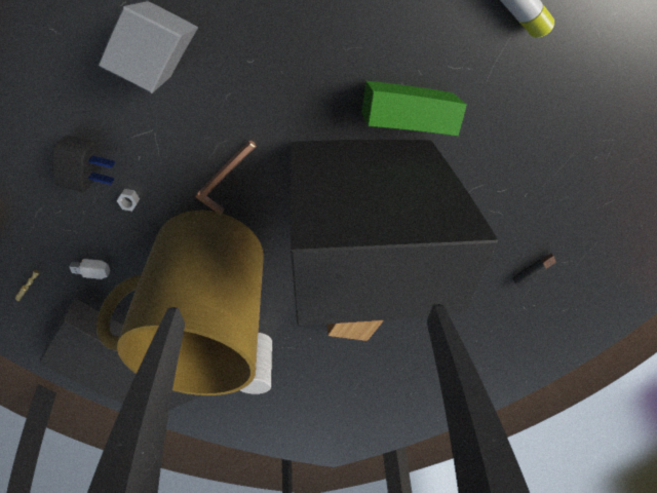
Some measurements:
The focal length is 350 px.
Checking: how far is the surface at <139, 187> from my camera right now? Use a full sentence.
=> In this image, the depth of the surface at <139, 187> is roughly 20.8 centimeters.
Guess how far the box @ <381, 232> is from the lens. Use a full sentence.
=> The box @ <381, 232> lies at roughly 13.8 centimeters from the camera.
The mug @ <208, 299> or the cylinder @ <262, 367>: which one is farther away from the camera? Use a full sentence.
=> Depth comparison of the mug @ <208, 299> and the cylinder @ <262, 367>: the farther is the cylinder.
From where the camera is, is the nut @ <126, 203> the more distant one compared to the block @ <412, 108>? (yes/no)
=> yes
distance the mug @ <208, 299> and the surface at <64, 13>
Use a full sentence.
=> A straight line from the mug @ <208, 299> to the surface at <64, 13> would be 18.4 centimeters long.
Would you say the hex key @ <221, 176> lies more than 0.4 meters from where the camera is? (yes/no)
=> no
